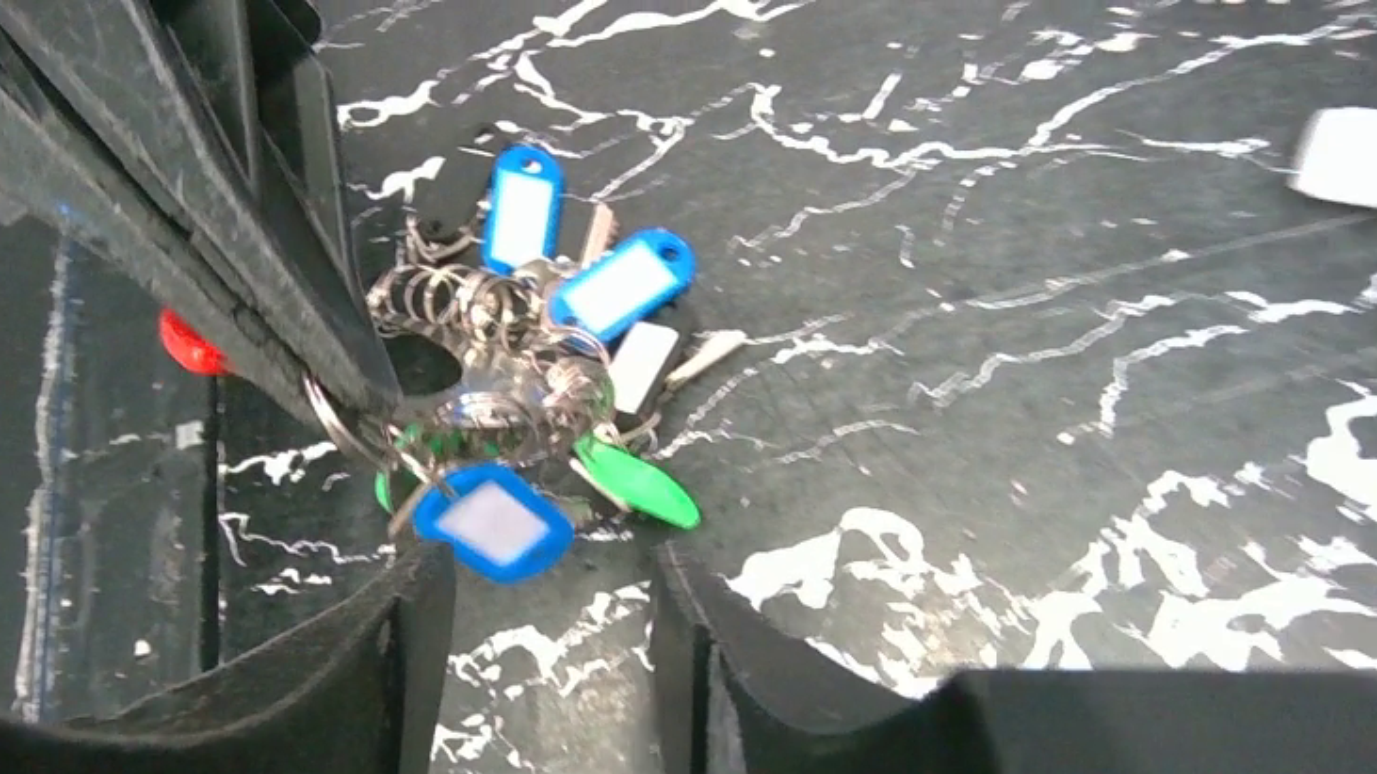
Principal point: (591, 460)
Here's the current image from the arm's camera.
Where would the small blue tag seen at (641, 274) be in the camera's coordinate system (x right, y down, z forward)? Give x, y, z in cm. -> (1.4, -5.2, 22.9)
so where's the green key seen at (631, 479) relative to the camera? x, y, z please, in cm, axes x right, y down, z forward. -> (1.1, 0.5, 21.5)
